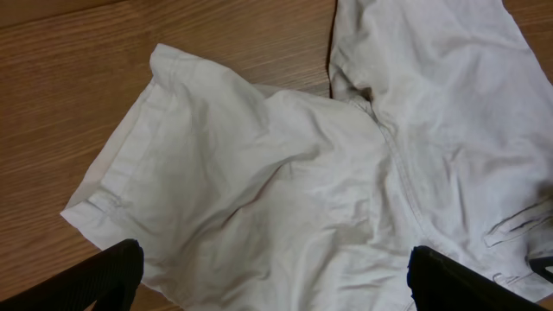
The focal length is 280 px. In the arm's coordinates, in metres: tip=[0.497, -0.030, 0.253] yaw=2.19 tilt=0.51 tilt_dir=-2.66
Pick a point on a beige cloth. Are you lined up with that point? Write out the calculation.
Beige cloth: at (277, 189)
Going straight down, the gripper lands at: (260, 194)
Error right in the picture: about 0.023 m
Error up in the picture: about 0.006 m
Picture right, in the arm's axes = (cos(yaw), sin(yaw)) = (cos(2.19), sin(2.19)) = (-0.580, 0.814)
Picture up, in the arm's axes = (-sin(yaw), cos(yaw)) = (-0.814, -0.580)
Move = error right * picture right + error up * picture up = 0.023 * (-0.580, 0.814) + 0.006 * (-0.814, -0.580) = (-0.018, 0.015) m
Target = tip + move = (0.497, -0.030) + (-0.018, 0.015) = (0.479, -0.015) m
Distance to move = sqrt((-0.018)^2 + 0.015^2) = 0.023 m
Lined up (within 0.02 m)? 0.023 >= 0.02, so no
